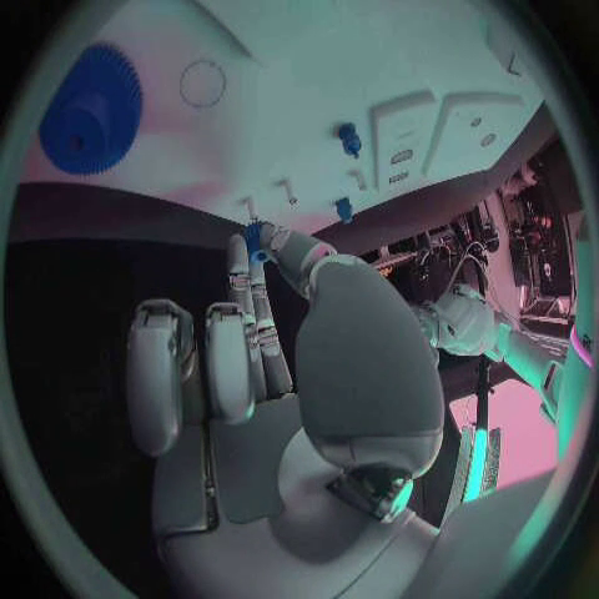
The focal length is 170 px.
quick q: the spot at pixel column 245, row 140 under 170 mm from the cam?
yes
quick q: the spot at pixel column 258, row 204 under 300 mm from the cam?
yes
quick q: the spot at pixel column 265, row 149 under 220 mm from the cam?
yes
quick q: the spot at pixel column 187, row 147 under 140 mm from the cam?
yes
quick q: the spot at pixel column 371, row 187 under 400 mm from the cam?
yes
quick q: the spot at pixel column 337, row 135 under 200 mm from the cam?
yes
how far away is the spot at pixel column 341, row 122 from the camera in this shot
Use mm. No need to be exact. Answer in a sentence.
From where the picture was taken, the spot at pixel column 341, row 122 is about 95 mm away.
